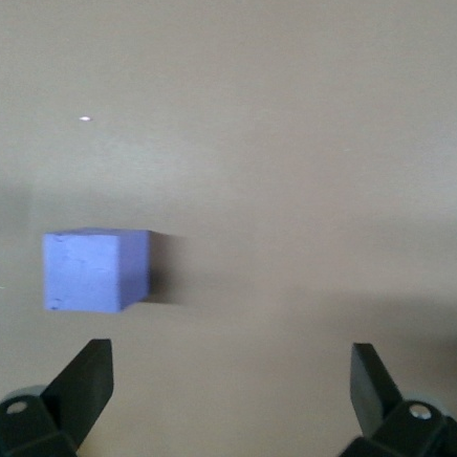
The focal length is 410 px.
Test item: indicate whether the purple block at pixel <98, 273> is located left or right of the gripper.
left

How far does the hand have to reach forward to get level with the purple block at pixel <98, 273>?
roughly 0.145 m

